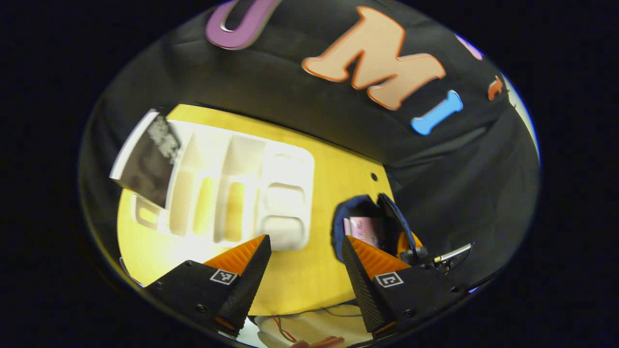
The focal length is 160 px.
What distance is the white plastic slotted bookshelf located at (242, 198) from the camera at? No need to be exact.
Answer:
Approximately 41cm.
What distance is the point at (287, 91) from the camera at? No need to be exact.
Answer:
Approximately 37cm.
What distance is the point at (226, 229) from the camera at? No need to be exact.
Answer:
Approximately 35cm.
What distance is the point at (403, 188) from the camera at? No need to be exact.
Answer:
Approximately 93cm.
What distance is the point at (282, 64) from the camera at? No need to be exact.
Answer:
Approximately 28cm.
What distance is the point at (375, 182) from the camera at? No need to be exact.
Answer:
Approximately 74cm.
